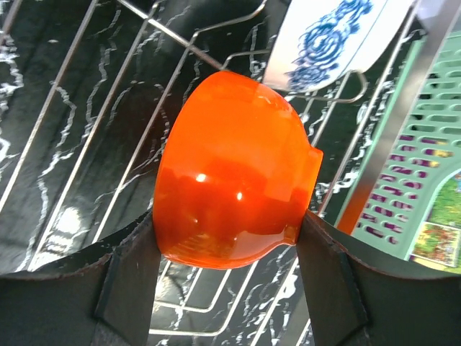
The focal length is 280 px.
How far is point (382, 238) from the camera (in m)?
0.296
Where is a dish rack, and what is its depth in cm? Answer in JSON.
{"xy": [234, 286], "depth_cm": 29.9}
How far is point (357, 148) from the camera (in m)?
0.335
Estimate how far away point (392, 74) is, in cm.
33.2
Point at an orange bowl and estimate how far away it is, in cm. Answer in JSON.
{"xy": [239, 169], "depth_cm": 11.2}
